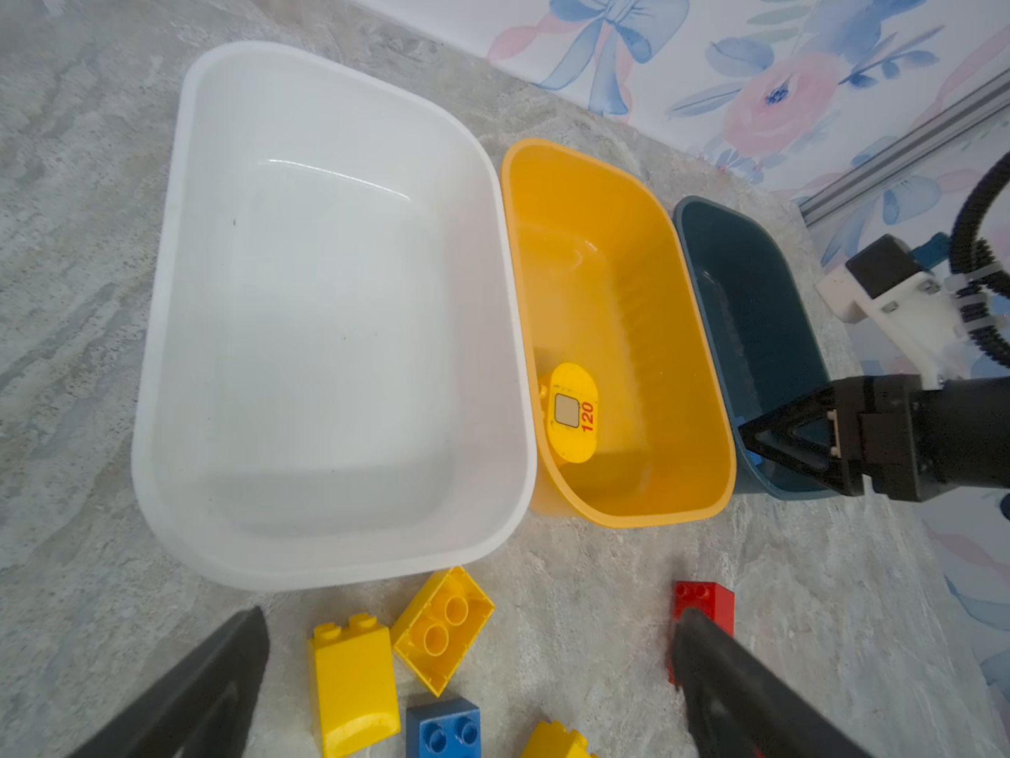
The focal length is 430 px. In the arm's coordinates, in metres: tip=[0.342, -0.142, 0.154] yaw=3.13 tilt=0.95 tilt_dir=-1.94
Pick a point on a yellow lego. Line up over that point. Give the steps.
Yellow lego: at (350, 654)
Where the gripper would land: (342, 605)
Offset right in the picture ≈ -0.001 m
Offset up in the picture ≈ -0.016 m
Picture right, in the arm's axes = (cos(yaw), sin(yaw)) = (cos(3.13), sin(3.13)) = (-1.000, 0.012)
Picture up, in the arm's axes = (-sin(yaw), cos(yaw)) = (-0.012, -1.000)
Move = offset right × picture right + offset up × picture up = -0.001 × (-1.000, 0.012) + (-0.016) × (-0.012, -1.000) = (0.001, 0.016) m
Target = tip + move = (0.342, -0.142) + (0.001, 0.016) = (0.343, -0.126) m
Length of the move = √(0.001² + 0.016²) = 0.016 m
Lined up before the move (within 0.02 m)? 0.016 < 0.02, so yes
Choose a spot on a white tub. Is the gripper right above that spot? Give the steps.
White tub: at (337, 453)
Where the gripper would land: (342, 605)
Offset right in the picture ≈ -0.011 m
Offset up in the picture ≈ 0.070 m
Picture right, in the arm's axes = (cos(yaw), sin(yaw)) = (cos(3.13), sin(3.13)) = (-1.000, 0.012)
Picture up, in the arm's axes = (-sin(yaw), cos(yaw)) = (-0.012, -1.000)
Move = offset right × picture right + offset up × picture up = -0.011 × (-1.000, 0.012) + 0.070 × (-0.012, -1.000) = (0.010, -0.070) m
Target = tip + move = (0.342, -0.142) + (0.010, -0.070) = (0.352, -0.212) m
Length of the move = √(0.010² + (-0.070)²) = 0.071 m
Lined up (within 0.02 m)? 0.071 ≥ 0.02, so no
